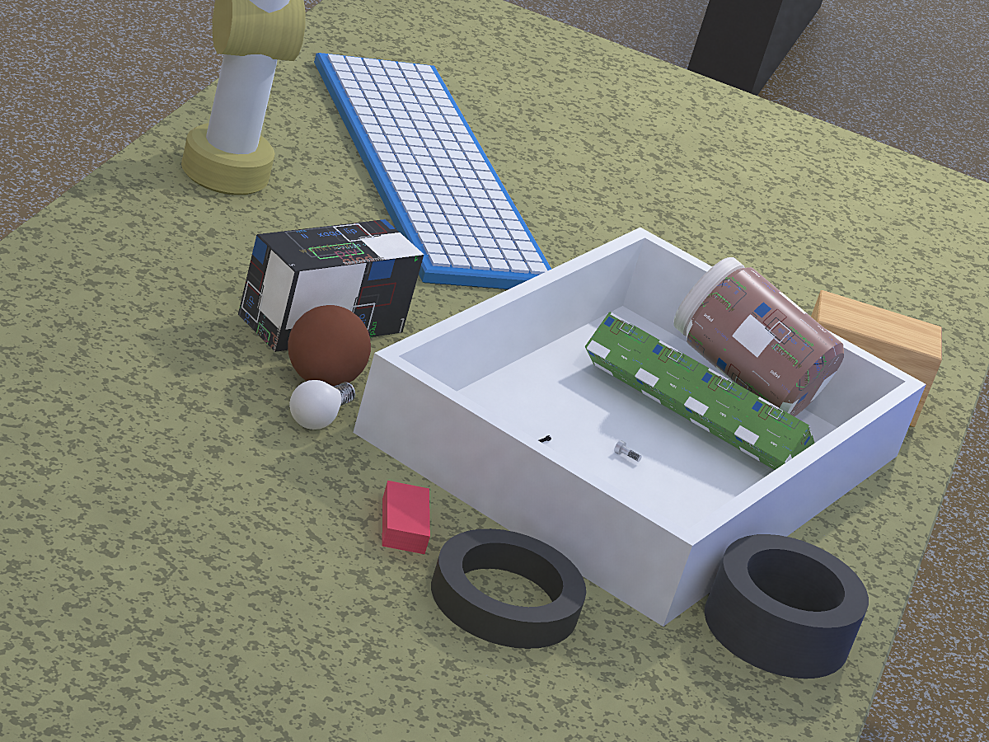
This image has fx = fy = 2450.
Q1. how far is the block at x=405, y=517 from the bulb at x=319, y=402 in real life
A1. Around 0.4ft, point to point.

Q2. Could you estimate how far the block at x=405, y=517 is from the camera?
A2. Close to 6.0ft.

Q3. Estimate how far from the lens the jar at x=758, y=336 is.
A3. About 6.7ft from the camera.

Q4. For my depth test, please say which of the bulb at x=319, y=402 and point x=509, y=202 is the farther object.
A4. Point x=509, y=202 lies farther out.

Q5. Compare point x=831, y=453 with point x=306, y=197: which one is closer to the camera?
A5. Closer: point x=831, y=453

Q6. Compute the depth of point x=756, y=280 in camera coordinates.
A6. Roughly 6.8ft.

Q7. Is it point x=179, y=242 or point x=801, y=655 that's closer to the camera?
A7. Point x=801, y=655 is nearer.

